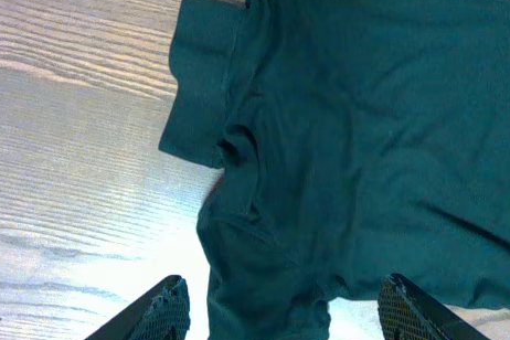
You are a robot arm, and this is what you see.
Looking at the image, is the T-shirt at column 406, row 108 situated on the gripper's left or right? Right.
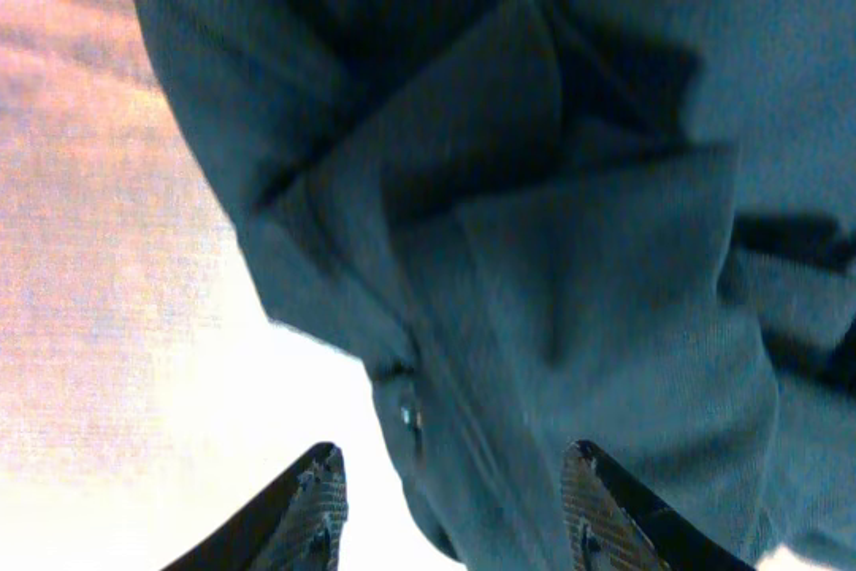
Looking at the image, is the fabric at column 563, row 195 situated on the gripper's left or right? Right.
